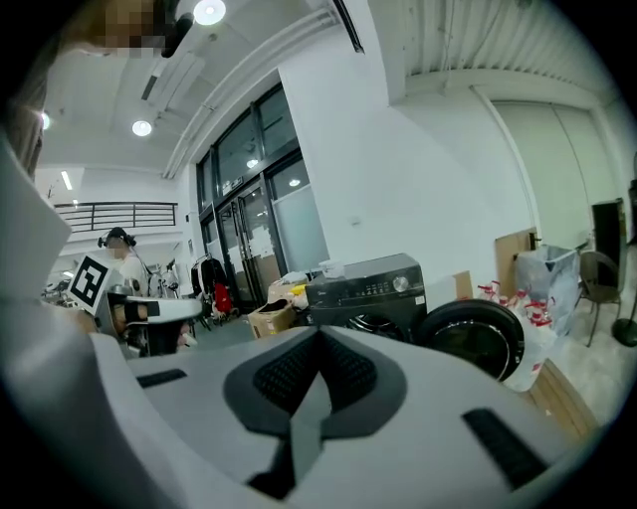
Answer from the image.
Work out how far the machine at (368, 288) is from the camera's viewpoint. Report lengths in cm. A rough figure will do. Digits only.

64

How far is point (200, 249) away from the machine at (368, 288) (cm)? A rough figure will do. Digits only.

421

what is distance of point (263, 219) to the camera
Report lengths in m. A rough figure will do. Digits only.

2.44

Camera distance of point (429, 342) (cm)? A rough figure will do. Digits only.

47

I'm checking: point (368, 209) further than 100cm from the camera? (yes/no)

Yes

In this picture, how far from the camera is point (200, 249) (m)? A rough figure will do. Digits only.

3.29

